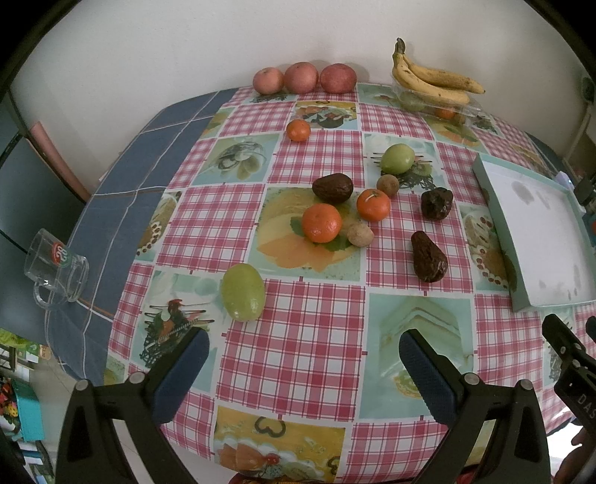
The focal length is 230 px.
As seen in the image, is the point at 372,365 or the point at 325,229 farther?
the point at 325,229

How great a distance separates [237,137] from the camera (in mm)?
338

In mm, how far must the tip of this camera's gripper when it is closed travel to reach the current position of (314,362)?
74

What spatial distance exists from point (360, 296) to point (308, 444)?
144 mm

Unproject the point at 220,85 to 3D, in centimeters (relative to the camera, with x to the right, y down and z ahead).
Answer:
(-22.4, -48.4, 46.0)

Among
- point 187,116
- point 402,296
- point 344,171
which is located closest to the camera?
point 402,296

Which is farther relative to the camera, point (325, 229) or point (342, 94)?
point (342, 94)

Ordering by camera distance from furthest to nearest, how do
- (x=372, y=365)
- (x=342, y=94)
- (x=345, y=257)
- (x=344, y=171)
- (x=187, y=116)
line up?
(x=187, y=116), (x=342, y=94), (x=344, y=171), (x=345, y=257), (x=372, y=365)

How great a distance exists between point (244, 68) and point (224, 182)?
40.9cm

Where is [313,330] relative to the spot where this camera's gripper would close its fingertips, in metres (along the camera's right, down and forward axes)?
(0.011, 0.026, 0.065)

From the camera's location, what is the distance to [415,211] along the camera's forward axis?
0.241 metres

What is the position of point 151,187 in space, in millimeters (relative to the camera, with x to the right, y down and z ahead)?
(-254, -125, 311)

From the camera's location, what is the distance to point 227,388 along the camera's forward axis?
0.575ft

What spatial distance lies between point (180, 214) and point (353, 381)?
287mm

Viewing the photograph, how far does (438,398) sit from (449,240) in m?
0.210

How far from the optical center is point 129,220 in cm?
28.6

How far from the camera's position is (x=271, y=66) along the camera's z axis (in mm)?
412

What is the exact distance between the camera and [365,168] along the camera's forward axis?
0.278 meters

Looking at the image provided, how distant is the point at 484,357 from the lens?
0.526 feet

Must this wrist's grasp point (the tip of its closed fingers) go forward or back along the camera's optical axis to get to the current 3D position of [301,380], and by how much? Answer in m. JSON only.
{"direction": "forward", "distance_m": 0.045}

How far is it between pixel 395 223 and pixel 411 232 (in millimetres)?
21

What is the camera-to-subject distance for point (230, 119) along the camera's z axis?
0.367 meters

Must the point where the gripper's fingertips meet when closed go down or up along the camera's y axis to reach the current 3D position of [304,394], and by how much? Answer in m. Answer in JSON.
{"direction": "down", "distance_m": 0.077}

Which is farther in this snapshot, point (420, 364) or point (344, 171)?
point (344, 171)

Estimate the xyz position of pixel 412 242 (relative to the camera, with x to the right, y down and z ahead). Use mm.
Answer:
(110, -19, 209)

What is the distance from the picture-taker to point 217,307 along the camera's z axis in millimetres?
214

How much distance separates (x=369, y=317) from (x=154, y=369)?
175mm
